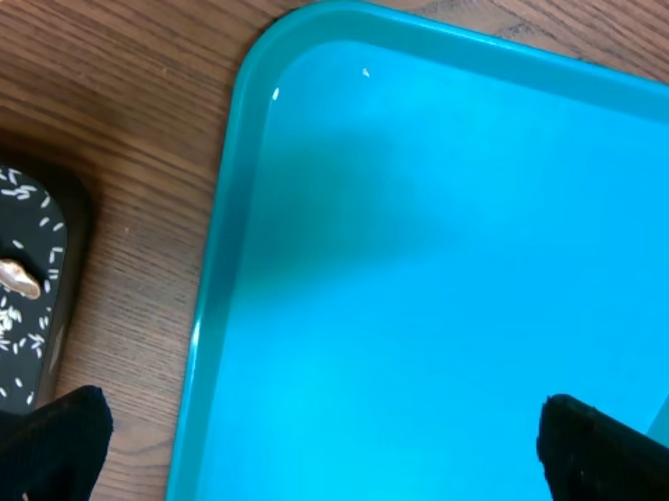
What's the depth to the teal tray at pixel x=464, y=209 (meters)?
Approximately 0.233 m.
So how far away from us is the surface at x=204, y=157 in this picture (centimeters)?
It's about 21.7 cm away.
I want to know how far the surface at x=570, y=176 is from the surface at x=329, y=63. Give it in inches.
Straight line: 5.2 in.
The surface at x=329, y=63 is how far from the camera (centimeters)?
Roughly 20.5 cm from the viewpoint.
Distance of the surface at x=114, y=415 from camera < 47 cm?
Yes.
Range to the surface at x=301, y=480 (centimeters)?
Somewhere near 28.7 cm.
